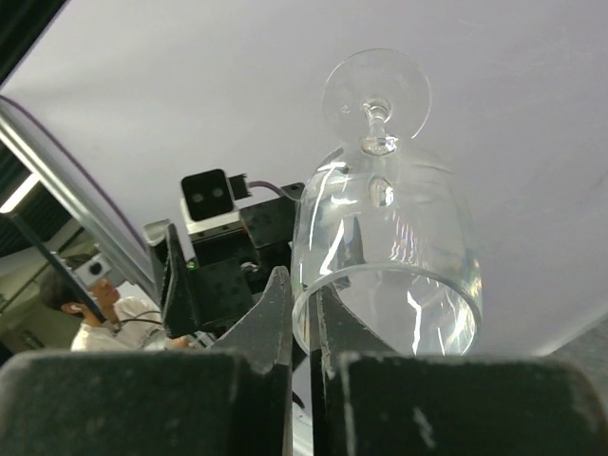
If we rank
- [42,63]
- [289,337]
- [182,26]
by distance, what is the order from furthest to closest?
[42,63] > [182,26] > [289,337]

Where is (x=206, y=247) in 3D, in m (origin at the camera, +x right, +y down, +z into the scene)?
(-0.079, 0.016, 0.333)

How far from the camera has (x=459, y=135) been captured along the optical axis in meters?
0.645

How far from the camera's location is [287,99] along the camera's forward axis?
667 mm

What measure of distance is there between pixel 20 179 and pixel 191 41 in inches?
139.36

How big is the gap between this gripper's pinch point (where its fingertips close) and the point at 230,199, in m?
0.230

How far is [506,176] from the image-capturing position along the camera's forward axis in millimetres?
650

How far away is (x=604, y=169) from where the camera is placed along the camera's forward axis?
0.627m

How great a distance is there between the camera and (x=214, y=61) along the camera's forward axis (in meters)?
0.668

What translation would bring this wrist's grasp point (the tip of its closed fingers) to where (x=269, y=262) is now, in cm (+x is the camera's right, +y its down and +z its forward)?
(-2.6, 1.0, 16.9)

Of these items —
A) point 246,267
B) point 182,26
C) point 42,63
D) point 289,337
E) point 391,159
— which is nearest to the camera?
point 289,337

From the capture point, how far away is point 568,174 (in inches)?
25.05

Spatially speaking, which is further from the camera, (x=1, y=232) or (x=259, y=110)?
(x=1, y=232)

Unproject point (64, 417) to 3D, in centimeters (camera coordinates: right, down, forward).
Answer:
(-1.8, 1.5, 3.1)

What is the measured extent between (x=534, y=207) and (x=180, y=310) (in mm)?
609

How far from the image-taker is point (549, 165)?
0.637 metres

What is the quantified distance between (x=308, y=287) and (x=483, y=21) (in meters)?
0.636

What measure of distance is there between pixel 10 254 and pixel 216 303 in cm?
512.3

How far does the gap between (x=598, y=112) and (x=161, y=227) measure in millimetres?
652

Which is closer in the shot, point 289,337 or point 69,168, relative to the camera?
point 289,337

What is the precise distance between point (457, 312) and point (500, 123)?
58.0 cm

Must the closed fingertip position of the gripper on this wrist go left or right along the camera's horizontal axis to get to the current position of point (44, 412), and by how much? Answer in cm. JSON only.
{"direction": "left", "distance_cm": 2.0}

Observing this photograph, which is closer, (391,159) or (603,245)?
(391,159)

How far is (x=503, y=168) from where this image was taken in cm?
64.8

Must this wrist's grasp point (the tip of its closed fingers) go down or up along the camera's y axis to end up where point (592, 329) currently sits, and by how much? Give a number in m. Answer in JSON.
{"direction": "down", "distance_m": 0.133}

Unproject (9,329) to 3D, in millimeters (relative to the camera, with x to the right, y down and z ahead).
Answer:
(-3614, 1241, 5021)

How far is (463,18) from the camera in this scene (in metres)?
0.604
